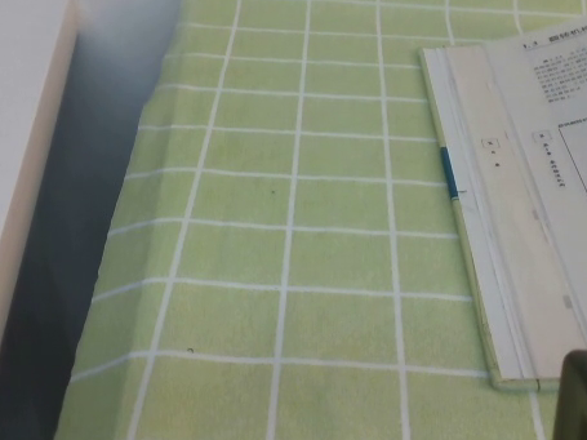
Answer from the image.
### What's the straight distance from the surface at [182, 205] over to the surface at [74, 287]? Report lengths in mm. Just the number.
475

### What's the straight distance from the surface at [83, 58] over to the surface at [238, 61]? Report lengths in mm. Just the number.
182

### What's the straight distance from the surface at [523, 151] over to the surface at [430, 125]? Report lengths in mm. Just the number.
59

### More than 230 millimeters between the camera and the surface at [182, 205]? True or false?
true

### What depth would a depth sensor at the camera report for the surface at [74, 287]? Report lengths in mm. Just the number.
837

